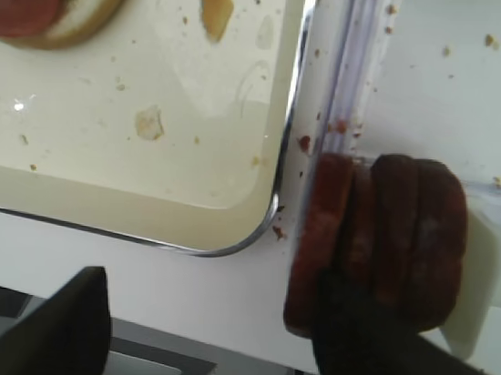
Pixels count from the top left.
From the fingertips, the distance to the round pinkish-brown meat patty at pixel (4, 5) comes to 12 cm.
